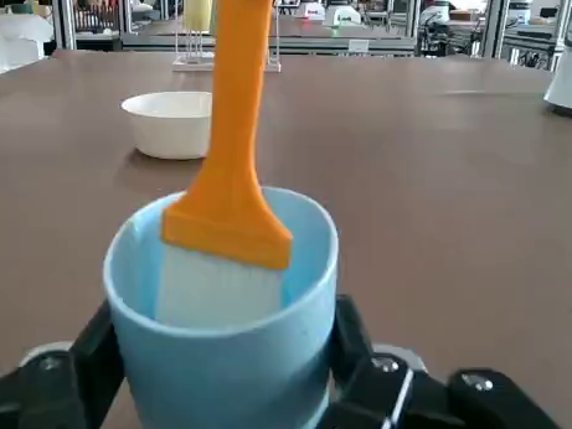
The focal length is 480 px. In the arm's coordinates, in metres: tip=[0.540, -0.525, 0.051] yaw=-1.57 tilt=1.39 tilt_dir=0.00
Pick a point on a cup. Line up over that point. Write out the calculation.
Cup: pixel (223, 336)
Going straight down, the gripper lands at: (233, 311)
Gap right in the image ≈ 0.002 m
Gap up in the image ≈ -0.048 m
Image right, in the arm's axes = (cos(yaw), sin(yaw)) = (cos(-1.57), sin(-1.57)) = (0.001, -1.000)
Image up, in the arm's axes = (-sin(yaw), cos(yaw)) = (1.000, 0.001)
Move = gap right × image right + gap up × image up = 0.002 × (0.001, -1.000) + (-0.048) × (1.000, 0.001) = (-0.048, -0.002) m
New position = tip + move = (0.540, -0.525) + (-0.048, -0.002) = (0.492, -0.527) m
Length of the move = √((-0.048)² + (-0.002)²) = 0.048 m
Lined up to begin with (within 0.02 m)? 0.048 ≥ 0.02, so no
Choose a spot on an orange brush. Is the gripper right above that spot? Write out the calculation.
Orange brush: pixel (231, 138)
Going straight down, the gripper lands at: (233, 311)
Gap right in the image ≈ 0.001 m
Gap up in the image ≈ -0.015 m (as if seen from straight overhead; perspective puts the point's pixel above the landing spot)
Image right, in the arm's axes = (cos(yaw), sin(yaw)) = (cos(-1.57), sin(-1.57)) = (0.001, -1.000)
Image up, in the arm's axes = (-sin(yaw), cos(yaw)) = (1.000, 0.001)
Move = gap right × image right + gap up × image up = 0.001 × (0.001, -1.000) + (-0.015) × (1.000, 0.001) = (-0.015, -0.001) m
New position = tip + move = (0.540, -0.525) + (-0.015, -0.001) = (0.525, -0.526) m
Length of the move = √((-0.015)² + (-0.001)²) = 0.015 m
Lined up (within 0.02 m)? 0.015 < 0.02, so yes
